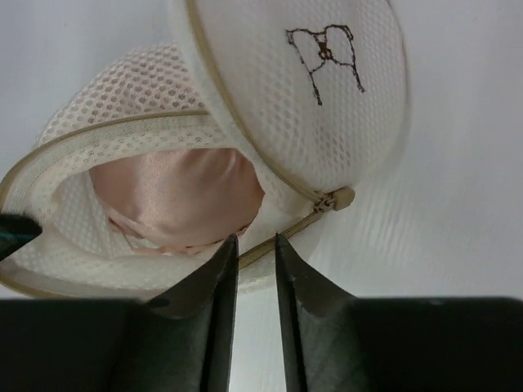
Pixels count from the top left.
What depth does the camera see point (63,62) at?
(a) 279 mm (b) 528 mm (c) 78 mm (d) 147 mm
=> (a) 279 mm
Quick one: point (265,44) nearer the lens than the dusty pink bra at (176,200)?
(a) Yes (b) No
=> (a) Yes
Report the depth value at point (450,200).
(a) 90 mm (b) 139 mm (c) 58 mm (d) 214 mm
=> (d) 214 mm
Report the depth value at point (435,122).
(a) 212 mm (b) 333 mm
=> (a) 212 mm
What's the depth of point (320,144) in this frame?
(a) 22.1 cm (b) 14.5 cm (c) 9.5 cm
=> (b) 14.5 cm
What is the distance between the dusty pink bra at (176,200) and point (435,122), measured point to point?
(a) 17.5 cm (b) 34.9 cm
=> (a) 17.5 cm
